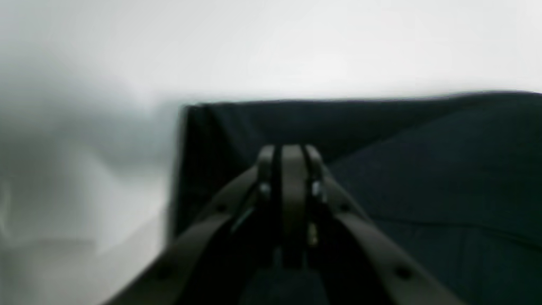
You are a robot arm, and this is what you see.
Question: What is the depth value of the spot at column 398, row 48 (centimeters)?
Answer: 23.7 cm.

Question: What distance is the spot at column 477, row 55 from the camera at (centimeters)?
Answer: 24.8 cm.

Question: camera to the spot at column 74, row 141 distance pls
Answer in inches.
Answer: 7.7 in.

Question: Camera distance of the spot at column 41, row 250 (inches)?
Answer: 7.4 in.

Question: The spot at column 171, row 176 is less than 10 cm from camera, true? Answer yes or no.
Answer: No.

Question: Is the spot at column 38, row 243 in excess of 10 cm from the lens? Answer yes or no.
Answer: Yes.

